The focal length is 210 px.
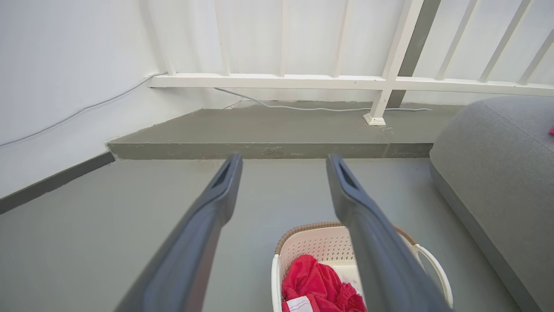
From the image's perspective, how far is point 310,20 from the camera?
2.783 ft

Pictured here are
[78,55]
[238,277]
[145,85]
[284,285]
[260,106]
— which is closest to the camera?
[284,285]

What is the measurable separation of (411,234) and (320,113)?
0.56 metres

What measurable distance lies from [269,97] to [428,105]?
2.547 ft

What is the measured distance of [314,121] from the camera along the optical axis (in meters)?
0.86

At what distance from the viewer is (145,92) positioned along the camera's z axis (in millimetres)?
730

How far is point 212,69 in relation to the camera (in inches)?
34.43

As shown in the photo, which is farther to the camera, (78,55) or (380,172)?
(380,172)

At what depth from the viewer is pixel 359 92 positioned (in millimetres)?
996

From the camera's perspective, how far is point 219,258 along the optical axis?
0.51 m

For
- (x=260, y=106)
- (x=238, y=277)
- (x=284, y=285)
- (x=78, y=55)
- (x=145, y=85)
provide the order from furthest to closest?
1. (x=260, y=106)
2. (x=145, y=85)
3. (x=78, y=55)
4. (x=238, y=277)
5. (x=284, y=285)

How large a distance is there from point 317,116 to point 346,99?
23.5 centimetres

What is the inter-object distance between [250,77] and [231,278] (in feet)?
1.98

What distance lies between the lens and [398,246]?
61 millimetres

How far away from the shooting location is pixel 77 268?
1.563 feet

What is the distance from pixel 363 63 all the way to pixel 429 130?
409 millimetres

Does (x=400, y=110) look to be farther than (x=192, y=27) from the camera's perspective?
Yes

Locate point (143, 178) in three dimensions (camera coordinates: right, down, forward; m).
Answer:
(-0.451, 0.102, 0.703)

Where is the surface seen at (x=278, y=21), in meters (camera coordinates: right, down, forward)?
(0.005, -0.515, 0.845)

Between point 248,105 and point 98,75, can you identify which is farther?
point 248,105

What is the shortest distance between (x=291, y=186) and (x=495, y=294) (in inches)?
22.27

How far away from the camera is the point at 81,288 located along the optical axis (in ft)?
1.46

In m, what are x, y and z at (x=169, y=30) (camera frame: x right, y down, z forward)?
(-0.358, -0.393, 0.685)
